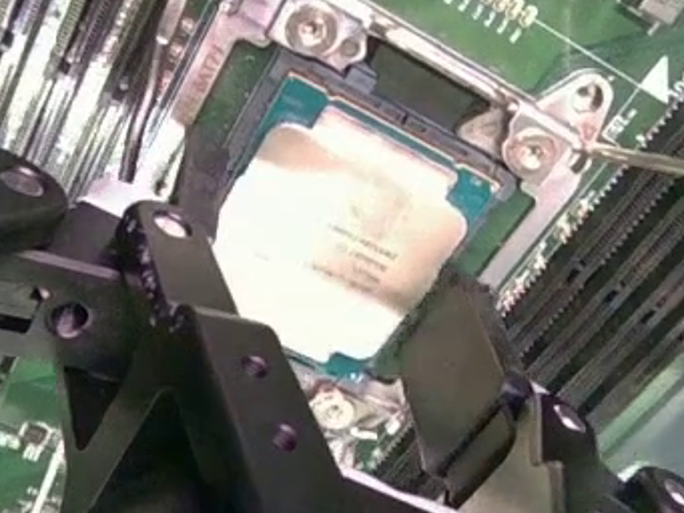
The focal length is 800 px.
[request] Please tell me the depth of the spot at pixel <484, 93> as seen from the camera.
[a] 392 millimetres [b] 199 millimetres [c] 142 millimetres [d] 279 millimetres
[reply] [c]
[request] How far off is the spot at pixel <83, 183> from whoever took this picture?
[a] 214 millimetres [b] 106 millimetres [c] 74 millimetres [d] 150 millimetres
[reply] [d]
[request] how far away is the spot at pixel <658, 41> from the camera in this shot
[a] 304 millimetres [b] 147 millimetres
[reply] [b]
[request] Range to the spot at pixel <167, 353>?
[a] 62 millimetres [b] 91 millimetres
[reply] [b]
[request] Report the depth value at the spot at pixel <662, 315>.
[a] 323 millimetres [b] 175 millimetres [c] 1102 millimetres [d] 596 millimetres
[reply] [b]
